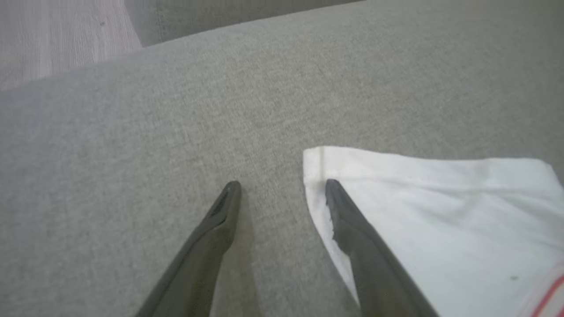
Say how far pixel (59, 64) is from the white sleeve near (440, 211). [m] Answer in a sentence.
As the crow flies, pixel (59, 64) to the white sleeve near (440, 211) is 0.791 metres.

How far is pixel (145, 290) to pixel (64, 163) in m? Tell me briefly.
From pixel (145, 290) to pixel (64, 163) it is 0.074 metres.

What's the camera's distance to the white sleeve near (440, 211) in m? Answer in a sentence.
The image puts the white sleeve near (440, 211) at a depth of 0.103 metres.

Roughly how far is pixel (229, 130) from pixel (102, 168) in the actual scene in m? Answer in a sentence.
Pixel (102, 168) lies at a distance from pixel (229, 130) of about 0.063 metres.

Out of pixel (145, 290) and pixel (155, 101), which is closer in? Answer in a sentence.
Of pixel (145, 290) and pixel (155, 101), nearest the camera position is pixel (145, 290).

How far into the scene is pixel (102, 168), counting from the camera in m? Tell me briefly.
In camera coordinates, pixel (102, 168) has a depth of 0.100 metres.

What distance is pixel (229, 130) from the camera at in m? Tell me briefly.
The image puts pixel (229, 130) at a depth of 0.113 metres.

